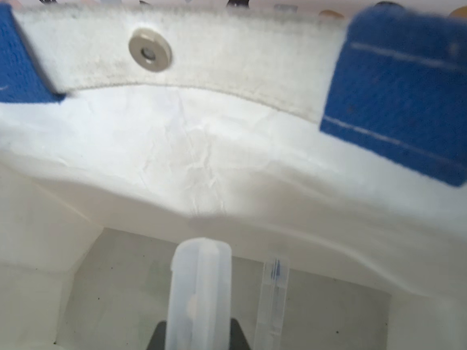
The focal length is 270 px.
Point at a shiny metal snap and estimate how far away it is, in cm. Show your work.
Pixel: (148, 46)
Opposite edges: (130, 40), (170, 61)
Apparent size = √((170 − 130)² + (61 − 40)²) = 45 px
Real size ≈ 1.5 cm
Distance from the camera = focal length × real size / apparent size = 270 × 1.5 / 45 = 9.0 cm
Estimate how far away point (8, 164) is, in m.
0.177
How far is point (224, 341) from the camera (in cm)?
7.4
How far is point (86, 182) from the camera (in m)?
0.190
